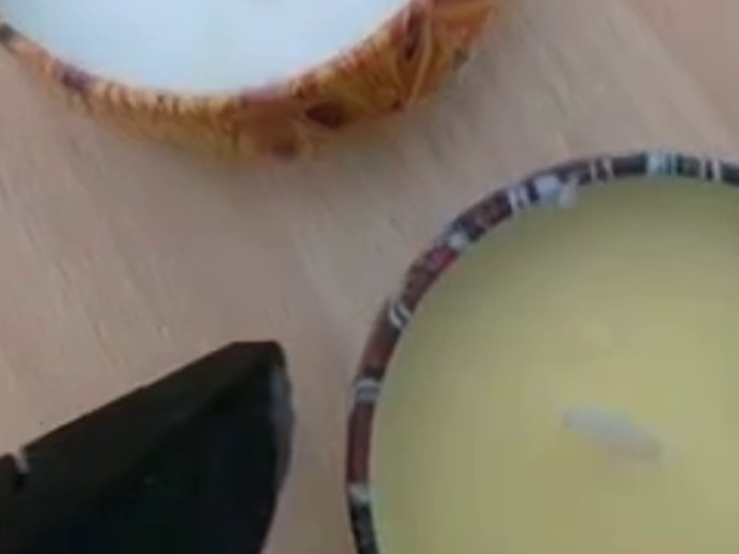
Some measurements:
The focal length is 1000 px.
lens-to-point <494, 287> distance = 98 mm
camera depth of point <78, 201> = 139 mm
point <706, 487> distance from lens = 95 mm
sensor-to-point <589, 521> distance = 97 mm
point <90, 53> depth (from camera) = 103 mm
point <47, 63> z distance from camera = 103 mm
